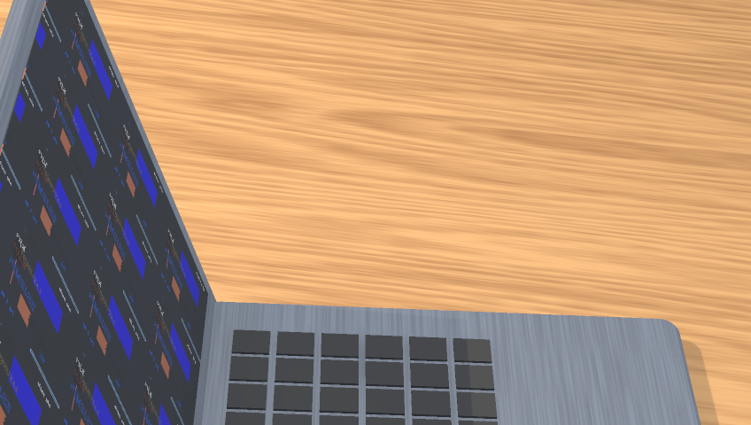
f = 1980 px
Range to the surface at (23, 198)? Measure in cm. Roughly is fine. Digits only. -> 65
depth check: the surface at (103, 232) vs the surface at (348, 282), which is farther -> surface at (348, 282)
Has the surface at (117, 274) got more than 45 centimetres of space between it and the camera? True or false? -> true
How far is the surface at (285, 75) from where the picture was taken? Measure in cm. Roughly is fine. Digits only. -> 108
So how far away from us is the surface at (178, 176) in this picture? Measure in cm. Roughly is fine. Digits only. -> 98
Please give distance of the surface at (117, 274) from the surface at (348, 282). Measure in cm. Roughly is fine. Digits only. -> 20
